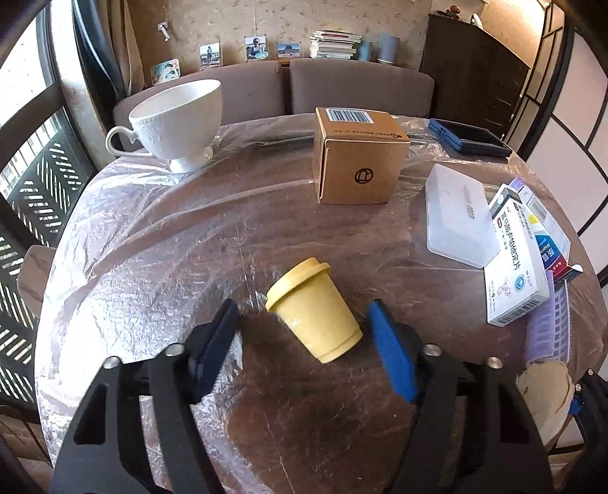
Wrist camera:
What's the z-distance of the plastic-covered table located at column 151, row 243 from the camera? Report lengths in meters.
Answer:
0.142
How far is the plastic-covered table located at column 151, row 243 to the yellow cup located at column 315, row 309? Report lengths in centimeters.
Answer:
12.6
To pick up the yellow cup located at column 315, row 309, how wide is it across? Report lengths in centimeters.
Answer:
2.8
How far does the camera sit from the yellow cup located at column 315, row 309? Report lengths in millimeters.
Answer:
95
